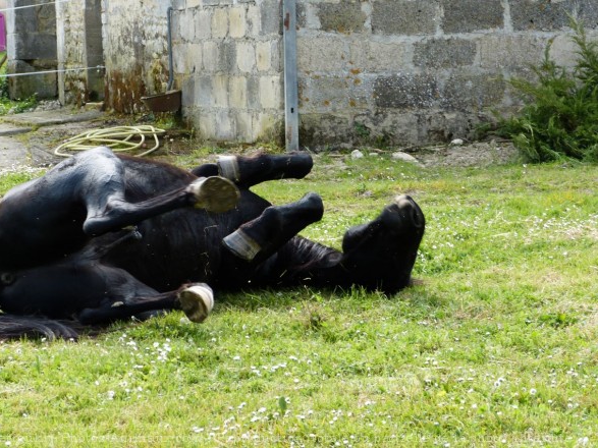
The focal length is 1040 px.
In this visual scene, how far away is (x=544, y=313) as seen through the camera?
16.5ft

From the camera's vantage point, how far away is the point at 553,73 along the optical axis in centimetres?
1186

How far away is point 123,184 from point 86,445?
1.72 meters

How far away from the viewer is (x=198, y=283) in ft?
16.8

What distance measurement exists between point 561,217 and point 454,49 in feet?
15.8

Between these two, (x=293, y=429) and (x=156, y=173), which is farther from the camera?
(x=156, y=173)

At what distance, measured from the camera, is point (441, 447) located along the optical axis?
3.49 meters

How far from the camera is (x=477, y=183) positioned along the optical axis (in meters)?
9.93

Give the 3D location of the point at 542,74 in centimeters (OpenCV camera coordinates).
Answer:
(283, -174, 1216)

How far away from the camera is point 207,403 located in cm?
394

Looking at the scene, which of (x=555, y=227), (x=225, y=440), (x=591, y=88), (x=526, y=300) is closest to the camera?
(x=225, y=440)

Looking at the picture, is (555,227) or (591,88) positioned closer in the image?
(555,227)

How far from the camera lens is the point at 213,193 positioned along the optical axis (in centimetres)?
468

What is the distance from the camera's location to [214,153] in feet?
40.7

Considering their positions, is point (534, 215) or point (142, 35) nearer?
point (534, 215)

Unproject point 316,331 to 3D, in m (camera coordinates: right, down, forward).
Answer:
(0.08, 0.51, 4.93)

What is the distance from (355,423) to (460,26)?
9.12 meters

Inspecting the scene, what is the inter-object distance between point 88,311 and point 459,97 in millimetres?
8042

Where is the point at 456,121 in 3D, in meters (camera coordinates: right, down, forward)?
(1.87, -1.21, 12.34)

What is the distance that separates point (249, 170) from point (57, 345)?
1.60 meters

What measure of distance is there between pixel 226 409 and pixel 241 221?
1.91 meters

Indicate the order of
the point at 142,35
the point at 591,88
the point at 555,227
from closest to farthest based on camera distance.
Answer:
the point at 555,227
the point at 591,88
the point at 142,35

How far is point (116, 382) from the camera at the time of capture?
13.7 ft
